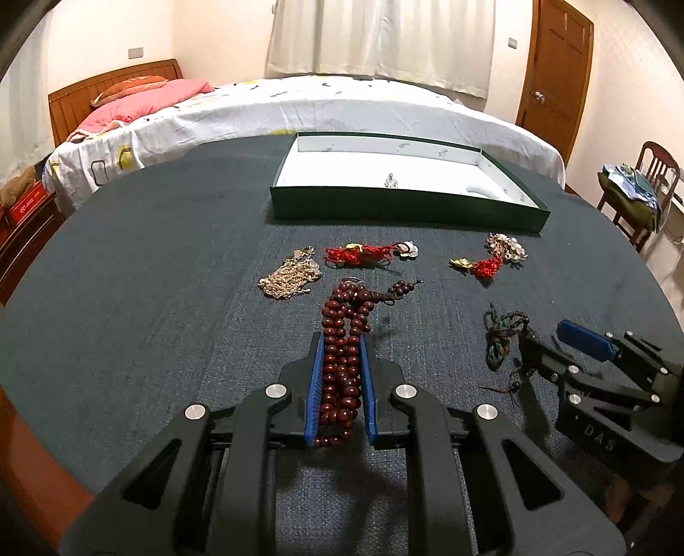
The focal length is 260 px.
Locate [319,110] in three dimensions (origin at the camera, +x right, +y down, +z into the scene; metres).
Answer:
(-0.056, -0.399, 0.545)

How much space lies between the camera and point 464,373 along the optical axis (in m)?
0.145

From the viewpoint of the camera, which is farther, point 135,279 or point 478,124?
point 478,124

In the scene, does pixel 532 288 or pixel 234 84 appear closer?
pixel 532 288

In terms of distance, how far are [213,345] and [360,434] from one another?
0.105 metres

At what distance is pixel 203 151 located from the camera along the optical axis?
1.553 feet

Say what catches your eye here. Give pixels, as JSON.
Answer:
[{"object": "dark red wooden bead strand", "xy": [342, 338]}]

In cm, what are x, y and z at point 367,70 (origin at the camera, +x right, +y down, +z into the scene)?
(17.8, -144.5, 143.2)

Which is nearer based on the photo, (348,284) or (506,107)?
(348,284)

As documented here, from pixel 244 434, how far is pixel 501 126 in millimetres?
781

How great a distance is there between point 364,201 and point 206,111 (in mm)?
615

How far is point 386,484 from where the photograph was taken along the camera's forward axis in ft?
0.328

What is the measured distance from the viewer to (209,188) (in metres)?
0.299

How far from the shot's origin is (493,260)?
0.653ft

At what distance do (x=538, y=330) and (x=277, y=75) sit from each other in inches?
83.34

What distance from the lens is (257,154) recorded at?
0.388 metres

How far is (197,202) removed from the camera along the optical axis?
0.276 m

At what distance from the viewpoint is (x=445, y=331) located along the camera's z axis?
0.552 ft
